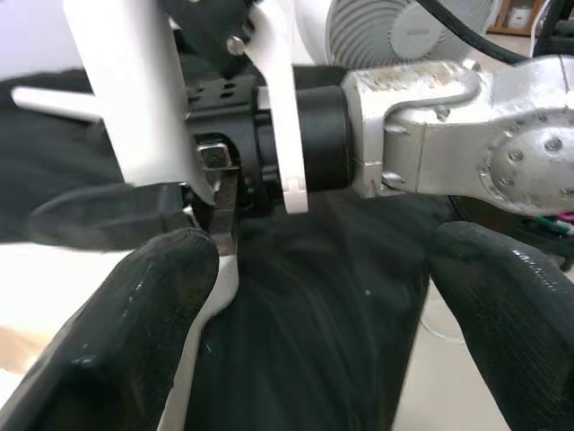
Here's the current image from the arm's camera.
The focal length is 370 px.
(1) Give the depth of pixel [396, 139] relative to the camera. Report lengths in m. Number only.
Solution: 0.147
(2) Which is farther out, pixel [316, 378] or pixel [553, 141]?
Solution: pixel [316, 378]
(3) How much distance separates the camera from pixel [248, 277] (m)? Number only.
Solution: 0.221
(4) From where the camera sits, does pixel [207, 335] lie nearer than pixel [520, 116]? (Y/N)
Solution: N.
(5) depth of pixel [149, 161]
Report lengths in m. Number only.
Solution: 0.147
